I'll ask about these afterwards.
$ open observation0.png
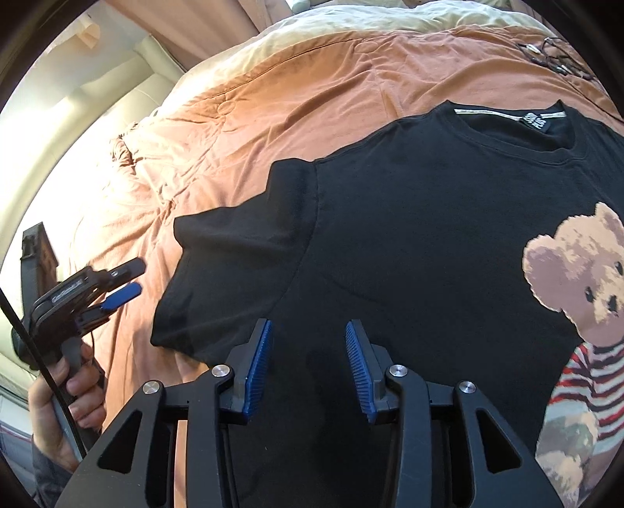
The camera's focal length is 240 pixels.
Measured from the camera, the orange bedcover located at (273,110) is 16 inches away.
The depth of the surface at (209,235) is 10 inches.
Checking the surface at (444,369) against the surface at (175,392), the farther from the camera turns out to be the surface at (444,369).
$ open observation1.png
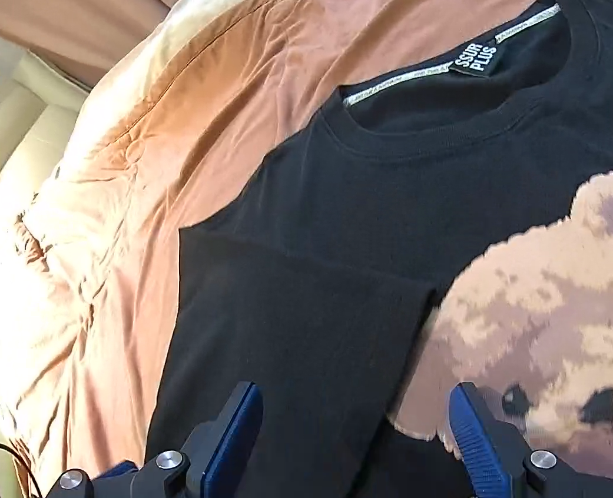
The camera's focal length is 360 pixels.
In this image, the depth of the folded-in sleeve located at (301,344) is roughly 7 inches.
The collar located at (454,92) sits 8 inches from the camera.
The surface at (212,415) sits 8 inches from the camera.
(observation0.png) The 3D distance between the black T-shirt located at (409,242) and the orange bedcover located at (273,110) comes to 16 inches.
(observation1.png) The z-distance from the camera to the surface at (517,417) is 4 inches.
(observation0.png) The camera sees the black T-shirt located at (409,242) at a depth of 7 inches.
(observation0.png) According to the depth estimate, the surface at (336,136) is 11 inches from the camera.
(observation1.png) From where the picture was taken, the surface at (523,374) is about 4 inches away.
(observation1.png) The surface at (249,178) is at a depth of 12 inches.
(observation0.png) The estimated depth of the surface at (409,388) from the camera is 3 inches.
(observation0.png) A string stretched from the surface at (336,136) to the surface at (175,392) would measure 12 inches.
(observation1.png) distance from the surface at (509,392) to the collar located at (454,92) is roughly 7 inches
